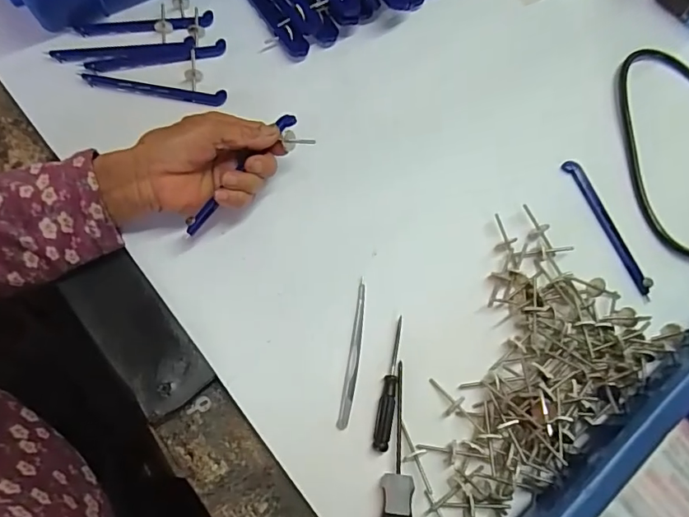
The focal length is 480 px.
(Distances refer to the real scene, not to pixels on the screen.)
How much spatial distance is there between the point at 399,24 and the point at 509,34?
110 mm

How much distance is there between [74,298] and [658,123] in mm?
535

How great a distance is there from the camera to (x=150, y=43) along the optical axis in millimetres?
427

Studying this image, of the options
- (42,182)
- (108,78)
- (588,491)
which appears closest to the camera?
(588,491)

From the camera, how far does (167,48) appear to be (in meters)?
0.42

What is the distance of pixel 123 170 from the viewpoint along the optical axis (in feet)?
1.02

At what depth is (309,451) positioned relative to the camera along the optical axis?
32.3 cm

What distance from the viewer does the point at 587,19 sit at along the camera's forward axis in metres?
0.48

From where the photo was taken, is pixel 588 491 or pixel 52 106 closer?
pixel 588 491

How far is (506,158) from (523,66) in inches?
4.45

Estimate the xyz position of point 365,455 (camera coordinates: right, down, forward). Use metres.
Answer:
(0.013, 0.132, 0.326)

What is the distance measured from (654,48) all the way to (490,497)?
0.43m

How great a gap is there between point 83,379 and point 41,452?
0.242 feet

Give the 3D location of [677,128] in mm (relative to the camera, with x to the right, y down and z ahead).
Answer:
(310, -122, 466)

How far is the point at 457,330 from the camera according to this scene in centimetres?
36.5

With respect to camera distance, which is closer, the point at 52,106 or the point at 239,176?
the point at 239,176

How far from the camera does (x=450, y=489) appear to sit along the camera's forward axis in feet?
1.08

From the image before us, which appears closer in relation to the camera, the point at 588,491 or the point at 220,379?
the point at 588,491

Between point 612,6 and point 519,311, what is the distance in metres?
0.34

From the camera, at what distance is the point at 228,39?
43.5 cm

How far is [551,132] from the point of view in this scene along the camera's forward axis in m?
0.45

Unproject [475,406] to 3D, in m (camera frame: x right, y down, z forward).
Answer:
(0.091, 0.104, 0.347)

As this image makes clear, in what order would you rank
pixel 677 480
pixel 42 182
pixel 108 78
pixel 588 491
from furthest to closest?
1. pixel 108 78
2. pixel 677 480
3. pixel 42 182
4. pixel 588 491
